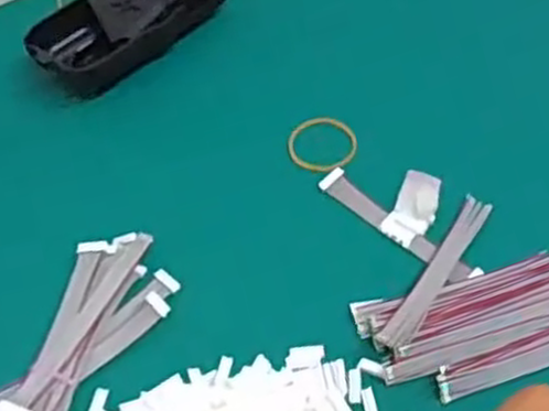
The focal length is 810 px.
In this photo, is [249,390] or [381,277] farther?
[381,277]

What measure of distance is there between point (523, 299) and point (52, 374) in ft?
0.621

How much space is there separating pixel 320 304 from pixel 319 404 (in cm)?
4.9

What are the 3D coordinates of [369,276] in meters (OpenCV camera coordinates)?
(0.042, 0.031, 0.353)

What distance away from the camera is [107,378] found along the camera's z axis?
339 mm

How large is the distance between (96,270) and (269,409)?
103 millimetres

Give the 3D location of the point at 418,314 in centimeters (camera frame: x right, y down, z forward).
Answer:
(5.8, 4.4, 32.6)

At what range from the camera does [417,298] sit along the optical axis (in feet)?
1.088

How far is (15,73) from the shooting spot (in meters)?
0.472

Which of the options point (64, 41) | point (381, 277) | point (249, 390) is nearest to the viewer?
point (249, 390)

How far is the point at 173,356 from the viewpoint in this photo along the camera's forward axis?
342 millimetres

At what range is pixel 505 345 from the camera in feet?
1.044

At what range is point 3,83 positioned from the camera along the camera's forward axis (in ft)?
1.549

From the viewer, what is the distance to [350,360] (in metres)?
0.331

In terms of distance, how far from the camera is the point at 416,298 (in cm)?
33.2

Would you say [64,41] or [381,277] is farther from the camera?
[64,41]

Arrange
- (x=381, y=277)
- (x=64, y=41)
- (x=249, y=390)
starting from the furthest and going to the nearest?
(x=64, y=41)
(x=381, y=277)
(x=249, y=390)

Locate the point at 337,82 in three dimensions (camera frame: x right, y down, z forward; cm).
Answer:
(4.0, -7.8, 50.7)

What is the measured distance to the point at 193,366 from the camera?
0.337 m

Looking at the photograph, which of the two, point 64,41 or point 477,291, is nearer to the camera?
point 477,291

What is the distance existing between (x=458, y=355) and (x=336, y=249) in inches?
3.01

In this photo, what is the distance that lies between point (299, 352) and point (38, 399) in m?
0.099

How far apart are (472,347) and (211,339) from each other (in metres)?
0.107
